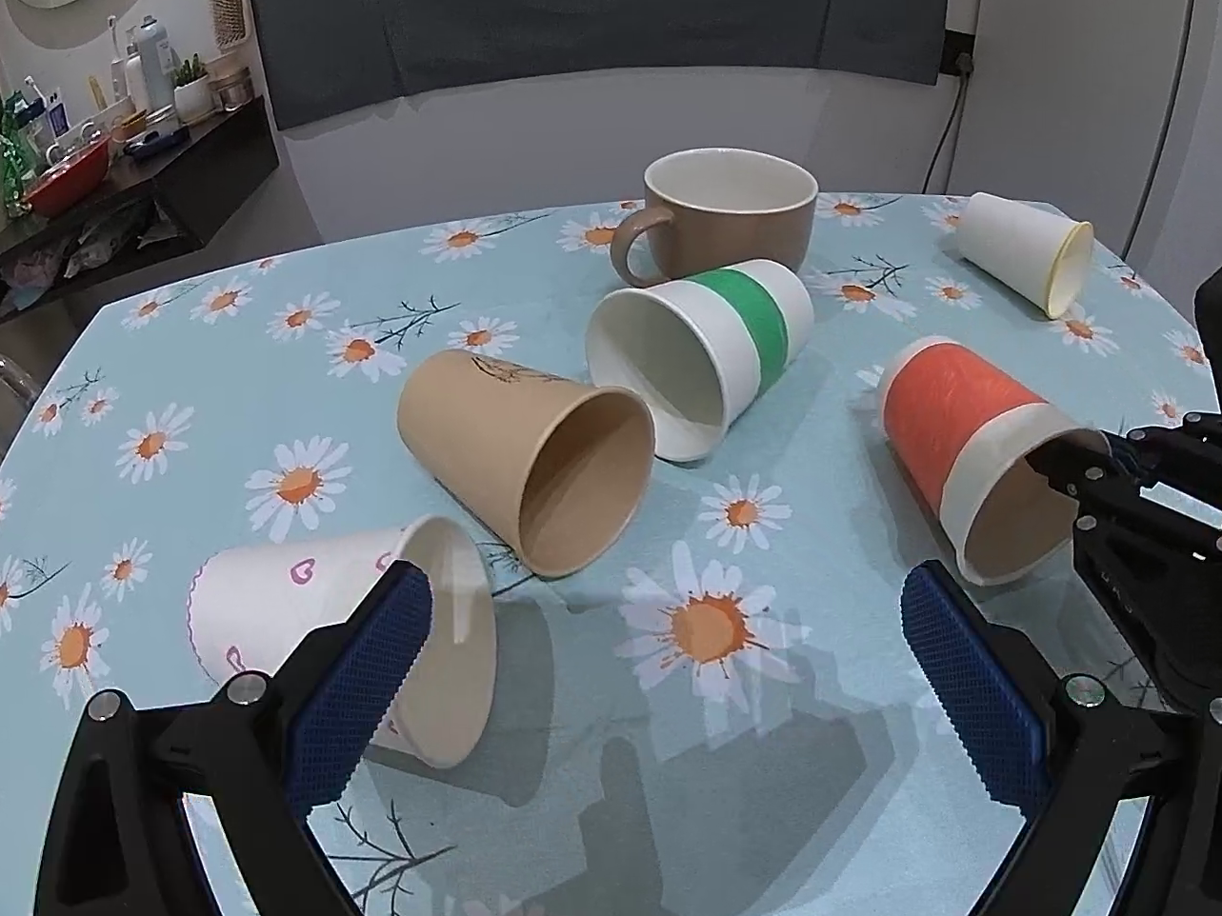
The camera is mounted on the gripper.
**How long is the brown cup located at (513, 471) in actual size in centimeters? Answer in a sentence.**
Measured end to end, the brown cup located at (513, 471) is approximately 9.8 cm.

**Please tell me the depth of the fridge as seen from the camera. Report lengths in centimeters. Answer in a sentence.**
From where the picture was taken, the fridge is about 55.9 cm away.

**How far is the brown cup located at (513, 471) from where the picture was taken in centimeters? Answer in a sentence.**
The distance between the lens and the brown cup located at (513, 471) is 17.0 cm.

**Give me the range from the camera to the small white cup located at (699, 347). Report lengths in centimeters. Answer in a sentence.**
The small white cup located at (699, 347) is at a depth of 21.3 cm.

